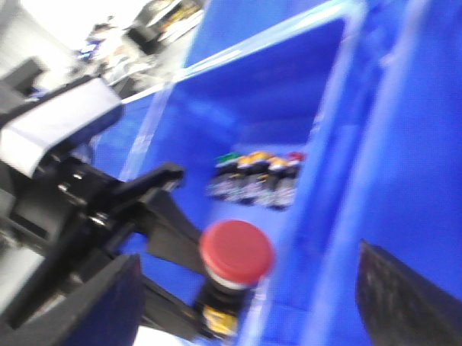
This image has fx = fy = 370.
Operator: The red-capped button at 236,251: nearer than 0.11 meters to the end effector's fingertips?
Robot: Yes
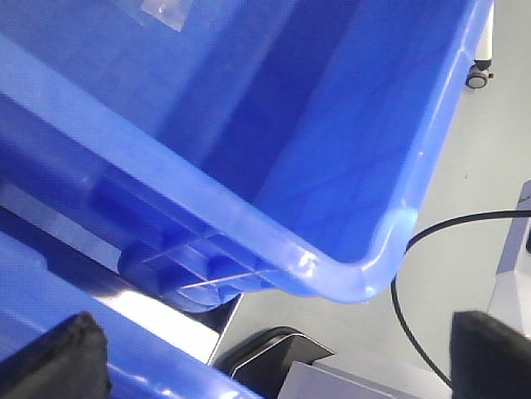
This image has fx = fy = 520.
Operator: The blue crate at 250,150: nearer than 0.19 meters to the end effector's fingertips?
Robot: No
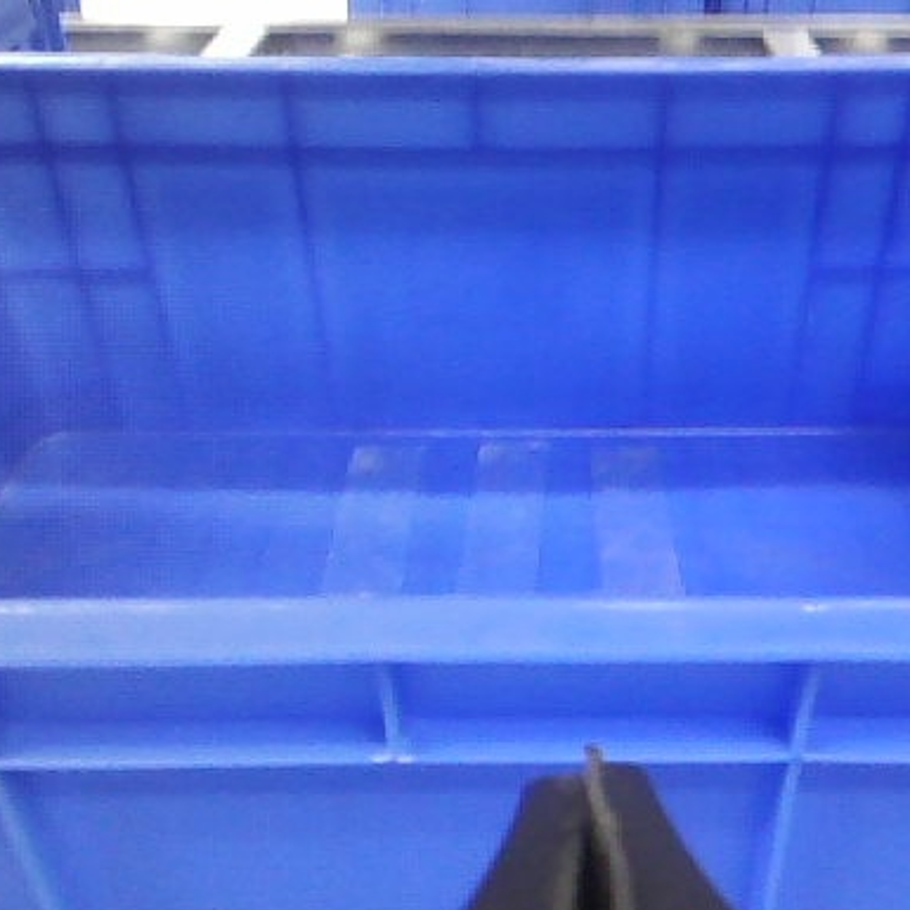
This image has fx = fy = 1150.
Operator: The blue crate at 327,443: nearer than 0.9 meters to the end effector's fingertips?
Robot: Yes
